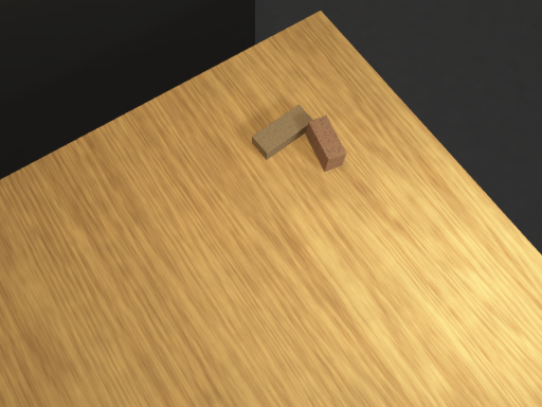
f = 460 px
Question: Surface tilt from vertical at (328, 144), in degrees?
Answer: 89

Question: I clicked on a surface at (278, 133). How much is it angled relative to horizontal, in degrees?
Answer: 0

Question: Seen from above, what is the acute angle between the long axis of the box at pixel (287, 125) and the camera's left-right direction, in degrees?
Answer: 39

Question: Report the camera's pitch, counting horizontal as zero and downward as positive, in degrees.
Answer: 69

